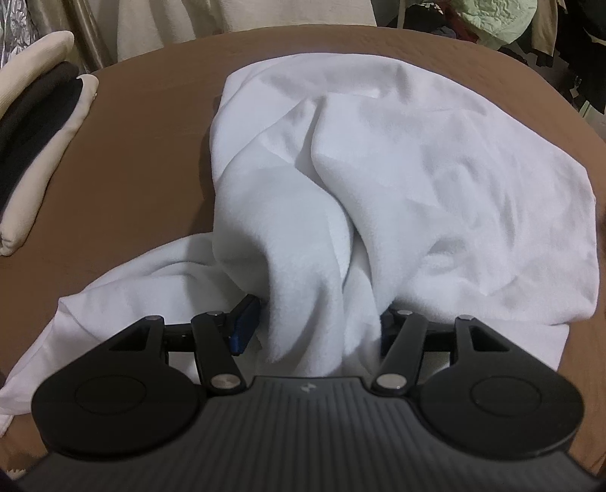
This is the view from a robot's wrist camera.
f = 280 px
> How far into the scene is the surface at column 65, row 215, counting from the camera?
23.5 cm.
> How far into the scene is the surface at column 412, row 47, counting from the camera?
43.4 cm.
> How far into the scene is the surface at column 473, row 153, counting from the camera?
18.8 cm.
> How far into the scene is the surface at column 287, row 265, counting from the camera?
12.5 cm.
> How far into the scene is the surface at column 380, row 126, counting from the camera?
19.9 cm.
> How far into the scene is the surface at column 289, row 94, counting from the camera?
25.4 cm.
